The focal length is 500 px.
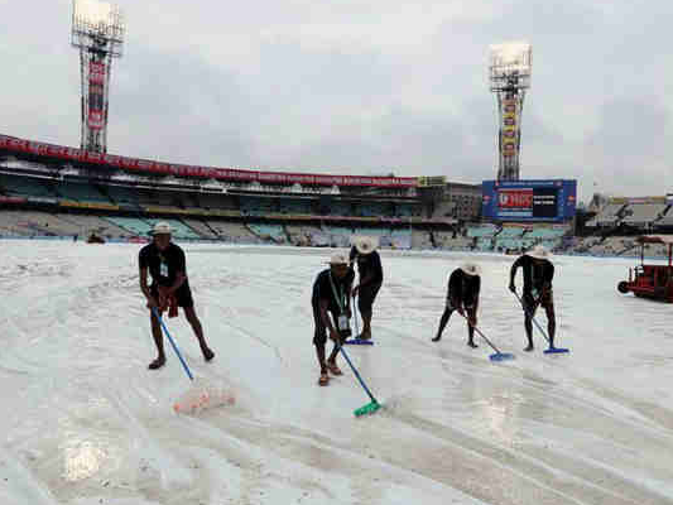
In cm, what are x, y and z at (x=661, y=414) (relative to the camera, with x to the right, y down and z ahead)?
(296, 148, 435)

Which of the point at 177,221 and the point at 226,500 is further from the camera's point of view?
the point at 177,221

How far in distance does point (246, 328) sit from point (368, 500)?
548cm

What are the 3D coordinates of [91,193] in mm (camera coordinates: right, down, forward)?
(-32881, -7925, 69878)

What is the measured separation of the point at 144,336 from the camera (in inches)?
295

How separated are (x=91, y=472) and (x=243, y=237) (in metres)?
68.0

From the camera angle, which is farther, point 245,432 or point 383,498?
point 245,432

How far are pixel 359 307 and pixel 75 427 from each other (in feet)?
13.3

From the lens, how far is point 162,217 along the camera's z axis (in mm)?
72298

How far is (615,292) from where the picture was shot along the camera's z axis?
1492 centimetres

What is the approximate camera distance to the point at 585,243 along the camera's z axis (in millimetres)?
60870

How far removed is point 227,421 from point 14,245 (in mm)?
41169

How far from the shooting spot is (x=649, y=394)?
491cm

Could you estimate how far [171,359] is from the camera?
6273 millimetres

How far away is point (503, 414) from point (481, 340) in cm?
327

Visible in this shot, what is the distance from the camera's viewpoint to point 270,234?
73.2 meters

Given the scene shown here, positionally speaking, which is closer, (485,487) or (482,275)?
(485,487)

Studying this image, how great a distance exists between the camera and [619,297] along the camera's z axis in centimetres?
1353

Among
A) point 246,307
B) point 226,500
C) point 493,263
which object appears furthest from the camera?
point 493,263

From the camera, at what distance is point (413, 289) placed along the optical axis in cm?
1449

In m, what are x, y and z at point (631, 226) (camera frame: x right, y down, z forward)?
(38.76, -3.37, 62.77)

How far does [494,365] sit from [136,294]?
876cm

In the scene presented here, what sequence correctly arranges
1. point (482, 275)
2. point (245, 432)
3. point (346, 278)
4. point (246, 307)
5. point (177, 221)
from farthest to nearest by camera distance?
1. point (177, 221)
2. point (482, 275)
3. point (246, 307)
4. point (346, 278)
5. point (245, 432)
